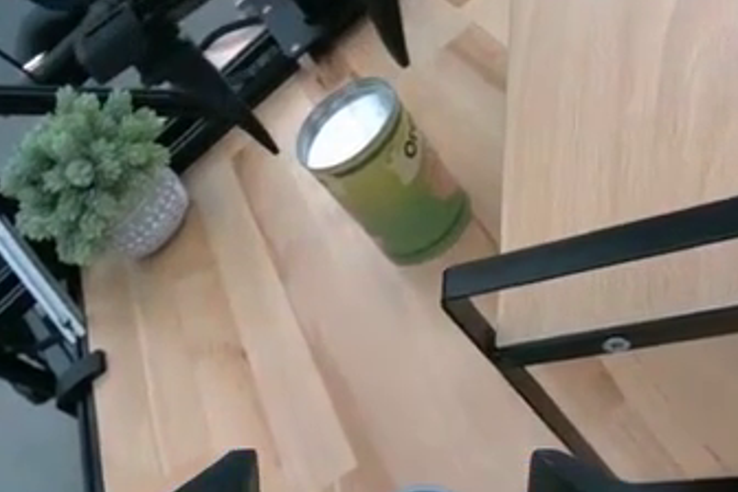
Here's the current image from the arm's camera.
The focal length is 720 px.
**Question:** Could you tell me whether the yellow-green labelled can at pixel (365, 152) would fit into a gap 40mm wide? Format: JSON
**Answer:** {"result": false}

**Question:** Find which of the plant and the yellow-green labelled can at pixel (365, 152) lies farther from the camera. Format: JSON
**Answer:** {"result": "plant"}

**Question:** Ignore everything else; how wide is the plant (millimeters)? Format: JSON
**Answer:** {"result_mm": 102}

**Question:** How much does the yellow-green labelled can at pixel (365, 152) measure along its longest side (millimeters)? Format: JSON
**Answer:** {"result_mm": 116}

